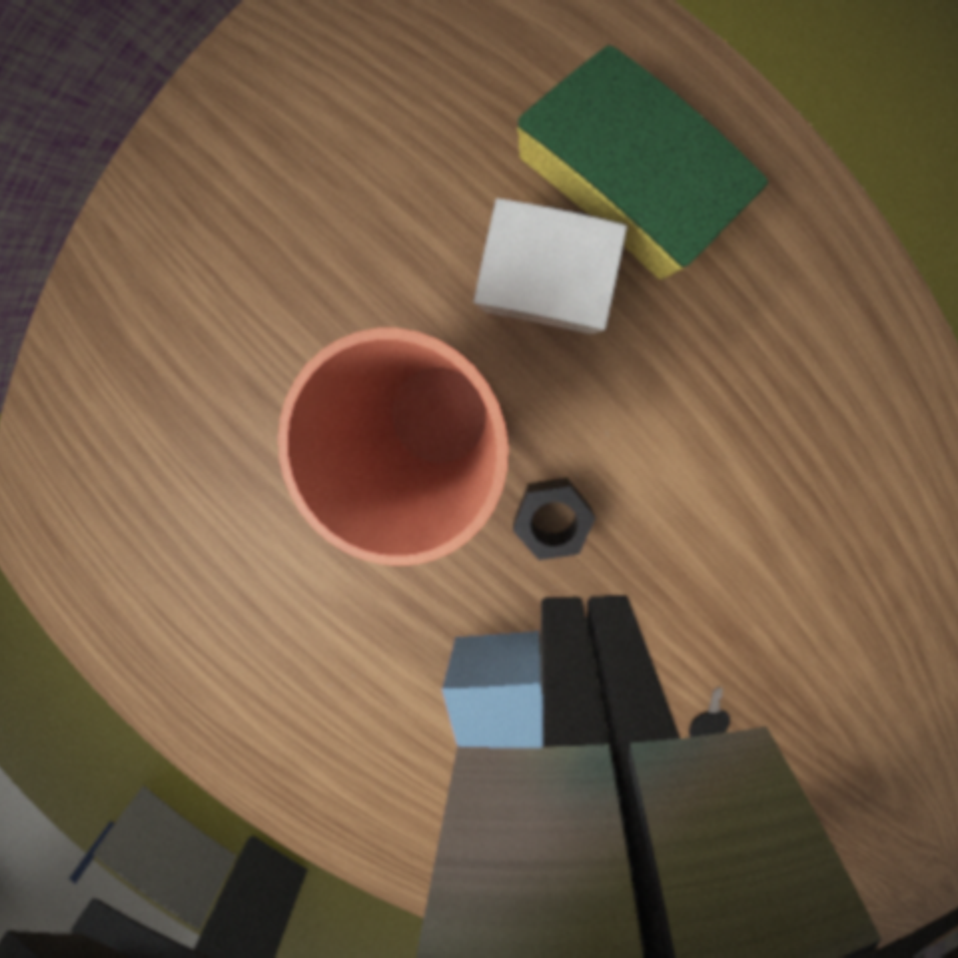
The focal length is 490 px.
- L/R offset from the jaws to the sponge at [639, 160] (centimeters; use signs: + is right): 2.8
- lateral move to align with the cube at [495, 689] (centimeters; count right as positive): -2.8
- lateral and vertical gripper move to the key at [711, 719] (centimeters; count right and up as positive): (9.8, -14.7)
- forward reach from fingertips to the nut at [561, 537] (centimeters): 11.5
